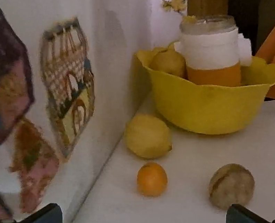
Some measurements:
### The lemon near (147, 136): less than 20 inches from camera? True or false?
true

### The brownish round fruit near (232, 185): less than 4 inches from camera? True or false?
false

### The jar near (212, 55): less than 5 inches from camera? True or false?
false

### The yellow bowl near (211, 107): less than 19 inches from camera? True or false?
true

